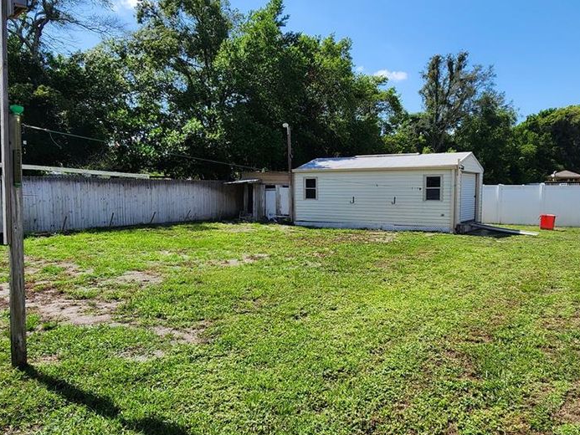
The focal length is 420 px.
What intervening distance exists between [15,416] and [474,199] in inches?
572

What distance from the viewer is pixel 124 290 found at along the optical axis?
19.0 ft

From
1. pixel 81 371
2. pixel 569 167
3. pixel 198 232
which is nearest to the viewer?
pixel 81 371

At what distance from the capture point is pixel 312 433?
2.38 m

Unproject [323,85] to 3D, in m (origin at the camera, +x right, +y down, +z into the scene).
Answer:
(1.92, -7.31, 23.40)

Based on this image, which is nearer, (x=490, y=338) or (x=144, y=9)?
(x=490, y=338)

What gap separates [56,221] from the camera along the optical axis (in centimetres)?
1323

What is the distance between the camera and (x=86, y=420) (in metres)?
2.60

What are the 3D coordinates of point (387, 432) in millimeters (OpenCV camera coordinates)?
(584, 1277, 2385)

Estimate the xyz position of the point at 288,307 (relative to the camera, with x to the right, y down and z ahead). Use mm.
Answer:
(-9, 1062, 4882)

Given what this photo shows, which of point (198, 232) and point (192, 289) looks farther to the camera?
point (198, 232)

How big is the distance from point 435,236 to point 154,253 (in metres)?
7.45

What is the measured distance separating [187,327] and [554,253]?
7.93 m

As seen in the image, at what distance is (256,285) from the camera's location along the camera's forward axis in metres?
5.88

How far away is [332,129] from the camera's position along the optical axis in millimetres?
23158

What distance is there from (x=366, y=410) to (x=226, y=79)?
2058 centimetres

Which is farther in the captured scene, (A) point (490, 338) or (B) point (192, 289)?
(B) point (192, 289)

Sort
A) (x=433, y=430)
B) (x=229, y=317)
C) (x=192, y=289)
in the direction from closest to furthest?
(x=433, y=430) < (x=229, y=317) < (x=192, y=289)

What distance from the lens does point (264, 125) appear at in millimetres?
21056

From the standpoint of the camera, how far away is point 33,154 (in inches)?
729

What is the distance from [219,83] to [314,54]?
584 cm

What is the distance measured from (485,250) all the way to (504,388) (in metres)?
6.78

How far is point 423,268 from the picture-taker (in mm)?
7072
